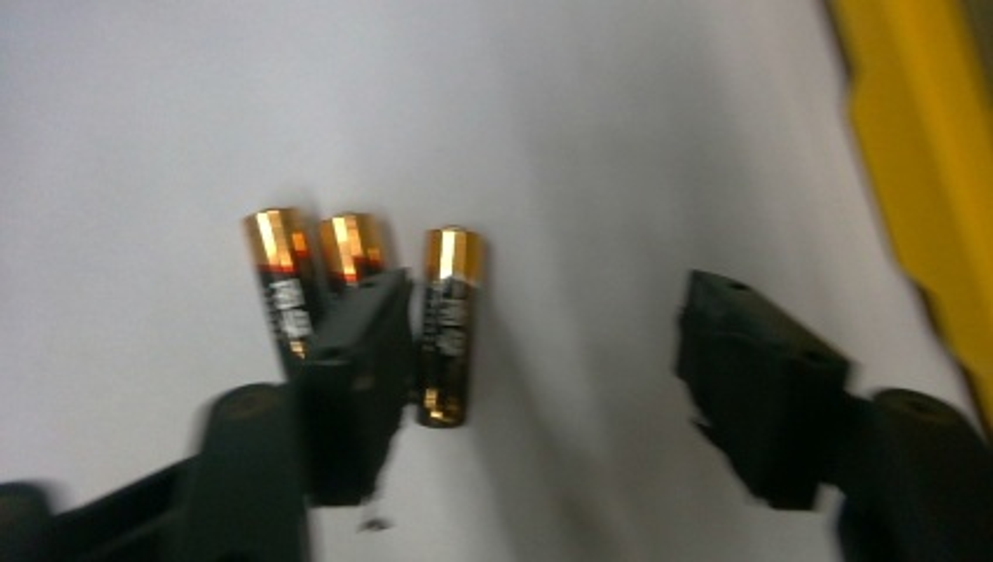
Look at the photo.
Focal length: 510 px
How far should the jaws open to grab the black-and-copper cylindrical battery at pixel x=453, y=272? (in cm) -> 1.2
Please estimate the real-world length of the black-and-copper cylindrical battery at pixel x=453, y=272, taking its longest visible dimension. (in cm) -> 5.0
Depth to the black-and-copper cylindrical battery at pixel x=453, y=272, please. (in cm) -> 12.7
